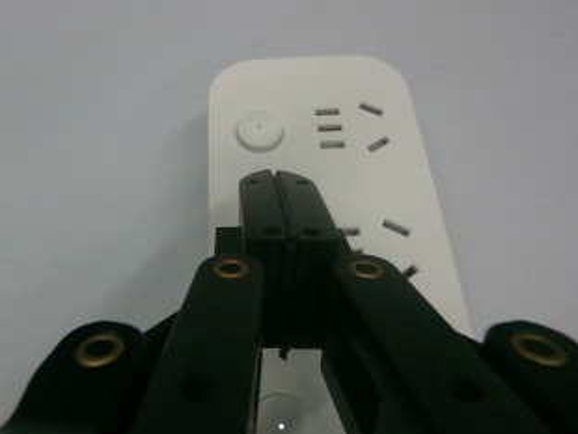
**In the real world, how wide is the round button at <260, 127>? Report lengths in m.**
The round button at <260, 127>: about 0.014 m.

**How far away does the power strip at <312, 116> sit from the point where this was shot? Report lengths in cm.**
The depth is 13.4 cm.

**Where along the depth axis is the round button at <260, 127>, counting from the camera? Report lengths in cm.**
About 13.2 cm from the camera.

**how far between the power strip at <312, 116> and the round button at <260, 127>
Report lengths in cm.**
Somewhere around 1.8 cm.

